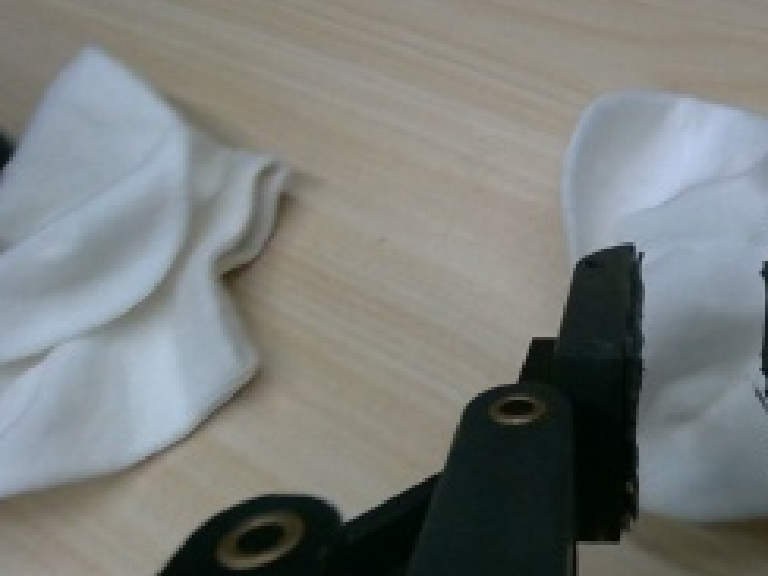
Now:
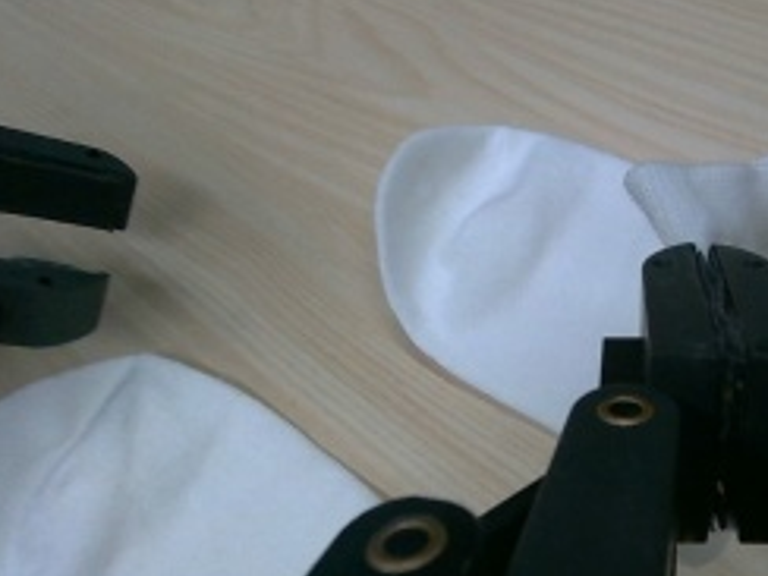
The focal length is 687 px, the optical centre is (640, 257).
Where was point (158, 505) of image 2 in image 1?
out of view
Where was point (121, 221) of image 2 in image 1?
out of view
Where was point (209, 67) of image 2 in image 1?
out of view
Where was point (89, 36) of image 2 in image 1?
out of view
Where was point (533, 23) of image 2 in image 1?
out of view
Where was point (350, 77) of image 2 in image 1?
out of view
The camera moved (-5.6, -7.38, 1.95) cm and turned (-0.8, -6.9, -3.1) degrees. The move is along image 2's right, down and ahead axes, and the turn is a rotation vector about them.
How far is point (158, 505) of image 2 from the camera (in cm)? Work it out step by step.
In image 1: out of view, so can't triangulate
Depth by eye ≈ 17.1 cm
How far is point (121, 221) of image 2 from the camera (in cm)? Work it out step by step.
In image 1: out of view, so can't triangulate
Depth by eye ≈ 19.9 cm
